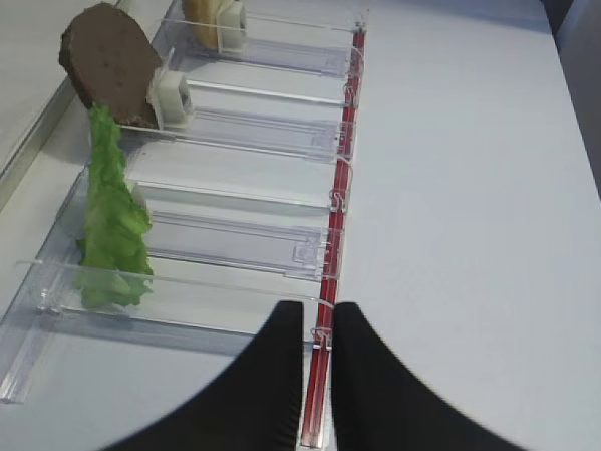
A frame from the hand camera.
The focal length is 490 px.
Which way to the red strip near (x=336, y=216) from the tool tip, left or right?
right

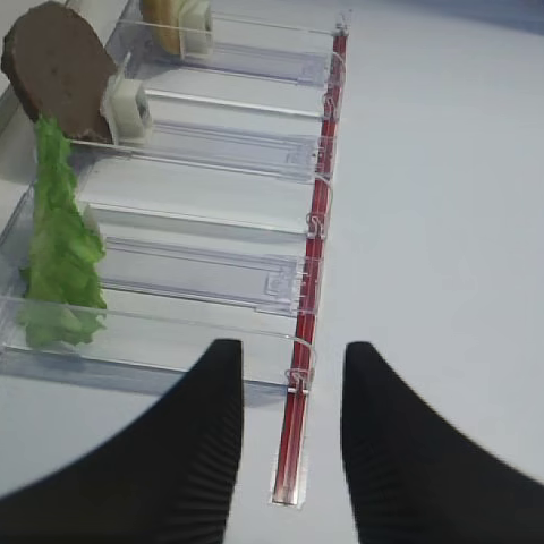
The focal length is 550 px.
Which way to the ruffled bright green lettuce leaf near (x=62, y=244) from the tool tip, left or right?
left

